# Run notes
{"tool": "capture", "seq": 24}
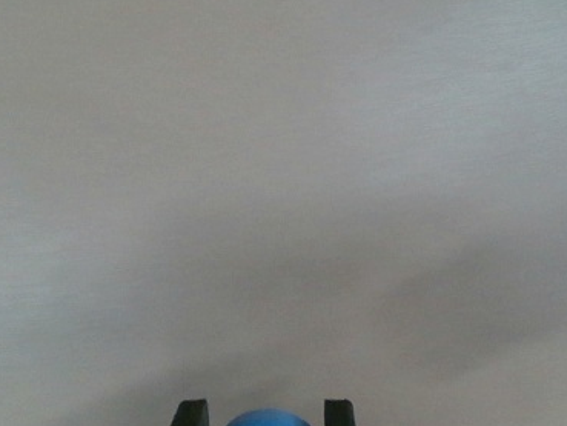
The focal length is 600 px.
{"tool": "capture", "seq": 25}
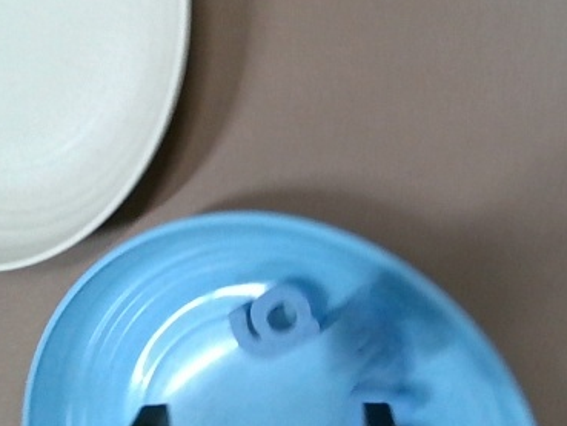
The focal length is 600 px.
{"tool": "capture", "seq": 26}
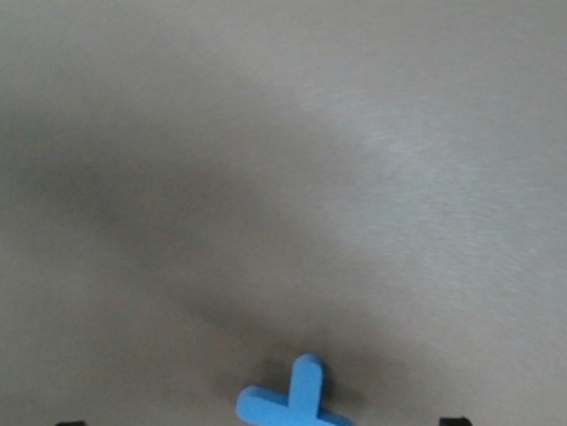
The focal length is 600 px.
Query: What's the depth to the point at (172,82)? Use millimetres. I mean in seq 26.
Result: About 177 millimetres
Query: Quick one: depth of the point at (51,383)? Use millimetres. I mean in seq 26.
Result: About 184 millimetres
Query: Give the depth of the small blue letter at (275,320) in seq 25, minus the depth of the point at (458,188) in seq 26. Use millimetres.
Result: 40 millimetres
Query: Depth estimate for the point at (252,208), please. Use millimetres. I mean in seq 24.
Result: About 224 millimetres
